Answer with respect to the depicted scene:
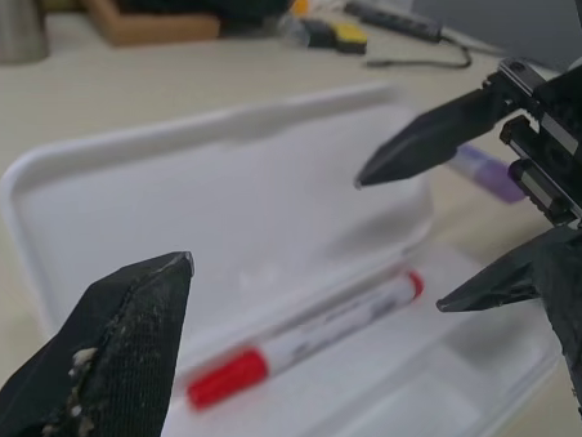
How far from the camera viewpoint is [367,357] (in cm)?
22.9

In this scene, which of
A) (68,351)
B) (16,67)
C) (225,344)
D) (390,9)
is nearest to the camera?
(68,351)

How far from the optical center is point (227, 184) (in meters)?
0.208

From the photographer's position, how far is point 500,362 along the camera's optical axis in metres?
0.231

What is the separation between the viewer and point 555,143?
8.10 inches

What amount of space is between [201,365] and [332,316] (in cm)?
6.8

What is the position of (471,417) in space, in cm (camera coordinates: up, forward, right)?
(-8.4, 20.7, 7.6)

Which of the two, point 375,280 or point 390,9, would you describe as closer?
point 375,280

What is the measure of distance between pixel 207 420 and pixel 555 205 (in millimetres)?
168

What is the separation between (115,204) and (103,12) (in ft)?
1.373

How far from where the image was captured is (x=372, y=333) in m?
0.242

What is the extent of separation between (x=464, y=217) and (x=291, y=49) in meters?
0.344

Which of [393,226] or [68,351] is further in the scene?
[393,226]

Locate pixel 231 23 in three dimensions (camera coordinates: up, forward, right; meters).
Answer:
(0.220, 0.581, -0.067)

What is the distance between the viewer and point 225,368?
0.677ft

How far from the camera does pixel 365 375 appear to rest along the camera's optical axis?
22.1 centimetres

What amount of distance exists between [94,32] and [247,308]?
45.4 centimetres

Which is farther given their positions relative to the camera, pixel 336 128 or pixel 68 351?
pixel 336 128

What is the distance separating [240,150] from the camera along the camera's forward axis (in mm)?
211

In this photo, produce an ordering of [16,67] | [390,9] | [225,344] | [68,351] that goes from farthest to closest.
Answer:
[390,9] → [16,67] → [225,344] → [68,351]

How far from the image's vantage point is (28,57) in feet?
1.524

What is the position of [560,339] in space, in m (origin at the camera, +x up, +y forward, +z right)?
(-0.022, 0.089, 0.049)

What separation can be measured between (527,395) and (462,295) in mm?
61
